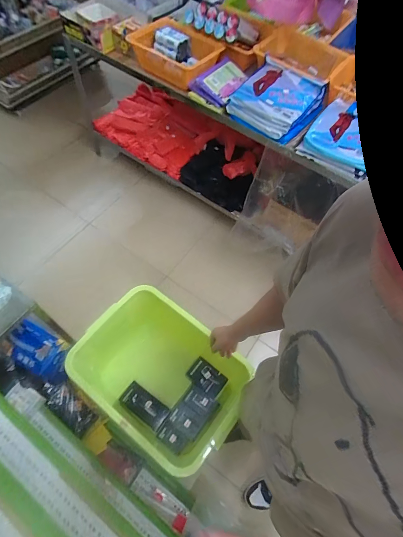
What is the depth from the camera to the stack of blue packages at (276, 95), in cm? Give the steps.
Edges: (242, 84), (314, 119)
True size across the line of sight ≈ 32.2 cm
Apparent size = √((314 − 242)² + (119 − 84)²) = 80 px
Focal length ≈ 320 px
Depth = focal length × true size ÷ apparent size = 320 × 32.2 ÷ 80 = 128.8 cm
